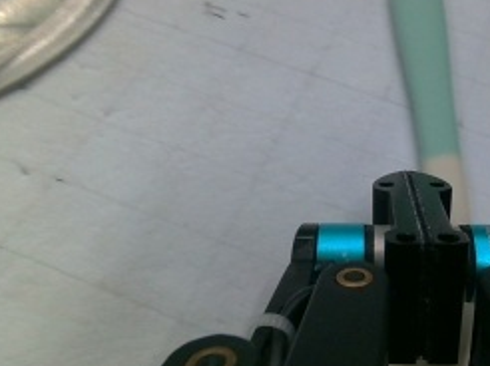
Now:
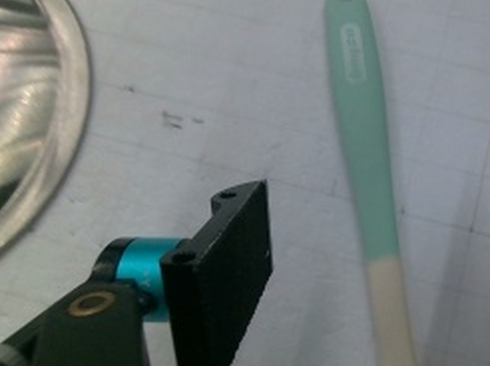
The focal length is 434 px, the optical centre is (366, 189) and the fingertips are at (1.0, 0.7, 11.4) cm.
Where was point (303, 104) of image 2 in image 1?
[359, 16]
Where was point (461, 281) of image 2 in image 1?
out of view
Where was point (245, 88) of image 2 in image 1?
out of view
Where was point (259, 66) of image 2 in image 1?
out of view
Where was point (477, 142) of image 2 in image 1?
out of view
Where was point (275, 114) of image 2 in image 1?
[328, 21]
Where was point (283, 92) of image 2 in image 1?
[339, 4]
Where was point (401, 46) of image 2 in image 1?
out of view
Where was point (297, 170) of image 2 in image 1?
[347, 71]
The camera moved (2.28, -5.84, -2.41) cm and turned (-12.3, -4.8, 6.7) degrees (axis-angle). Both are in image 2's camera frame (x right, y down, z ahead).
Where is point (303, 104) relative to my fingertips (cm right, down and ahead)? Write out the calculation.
Match in image 1: (359, 16)
Lens distortion: small
Corrected for the turn = (359, 16) rotated by (12.3, 4.8, -6.7) degrees = (368, -104)
Disparity in y = -104 - 104 = -208 px
Pixels from centre = -104 - 189 = -293 px
Depth = (focal length · move down - pixels from centre · move ahead) / disparity = (434 · (-5.84) - (-293) · (-2.41)) / (-208) = (-2534.56 - 706.13) / (-208) = -3240.69 / (-208) = 15.6 cm
Right of the camera = (x - centre x) · depth / focal length = (303 - 366) · 15.6 / 434 = -2.3 cm
Down from the camera = (y - centre y) · depth / focal length = (104 - 189) · 15.6 / 434 = -3.1 cm
Offset = (right, down, depth) - fingertips = (-2.3, -3.1, 15.6) - (1.0, 0.7, 11.4) = (-3.3, -3.8, 4.2) cm
Between the fingers? no
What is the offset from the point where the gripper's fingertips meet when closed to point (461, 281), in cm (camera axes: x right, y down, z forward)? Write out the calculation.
Match in image 1: out of view, so can't triangulate
Depth ≈ 14.0 cm
Right of the camera = (x - centre x) · depth / focal length = (461 - 366) · 14.0 / 434 = 3.1 cm
Down from the camera = (y - centre y) · depth / focal length = (281 - 189) · 14.0 / 434 = 3.0 cm
Offset = (right, down, depth) - fingertips = (3.1, 3.0, 14.0) - (1.0, 0.7, 11.4) = (2.1, 2.3, 2.6) cm
Between the fingers? no
